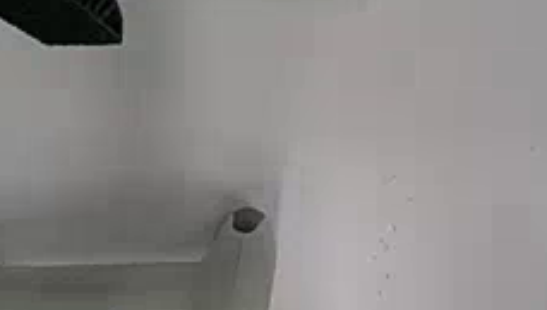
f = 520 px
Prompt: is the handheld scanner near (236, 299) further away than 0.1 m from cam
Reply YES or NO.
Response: YES

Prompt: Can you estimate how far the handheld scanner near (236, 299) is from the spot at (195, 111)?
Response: 0.105 m

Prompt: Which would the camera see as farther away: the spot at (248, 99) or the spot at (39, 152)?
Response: the spot at (248, 99)

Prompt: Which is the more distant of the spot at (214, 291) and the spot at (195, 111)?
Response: the spot at (195, 111)

